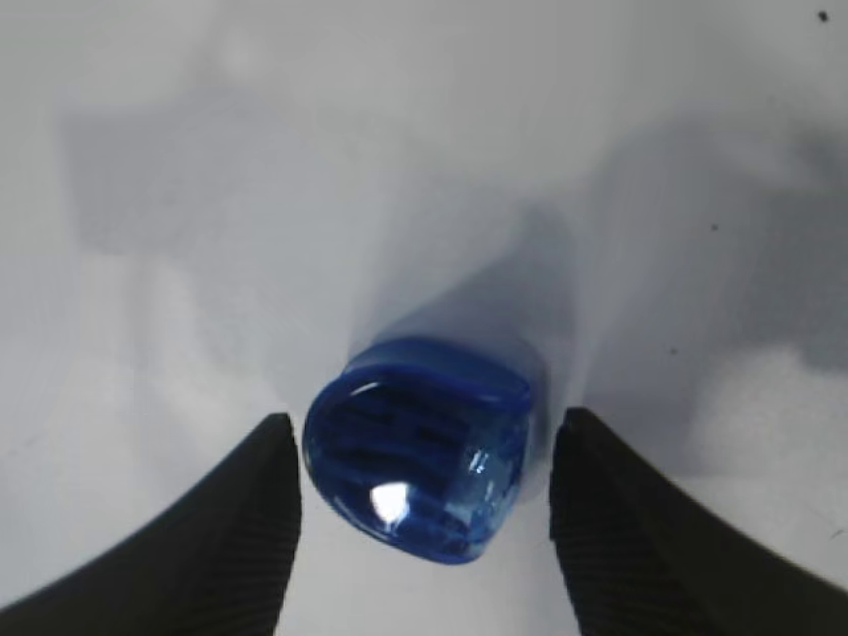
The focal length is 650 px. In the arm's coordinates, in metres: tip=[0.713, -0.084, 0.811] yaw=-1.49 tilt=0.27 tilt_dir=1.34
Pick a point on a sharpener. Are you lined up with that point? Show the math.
Sharpener: pixel (420, 449)
Going straight down, the gripper lands at: (420, 429)
Error right in the image ≈ 0.001 m
Error up in the image ≈ -0.001 m
Image right, in the arm's axes = (cos(yaw), sin(yaw)) = (cos(-1.49), sin(-1.49)) = (0.081, -0.997)
Image up, in the arm's axes = (-sin(yaw), cos(yaw)) = (0.997, 0.081)
Move = error right · image right + error up · image up = 0.001 · (0.081, -0.997) + (-0.001) · (0.997, 0.081) = (-0.001, -0.001) m
Target = tip + move = (0.713, -0.084) + (-0.001, -0.001) = (0.712, -0.085) m
Distance to move = √((-0.001)² + (-0.001)²) = 0.001 m
Lined up (within 0.02 m)? 0.001 < 0.02, so yes
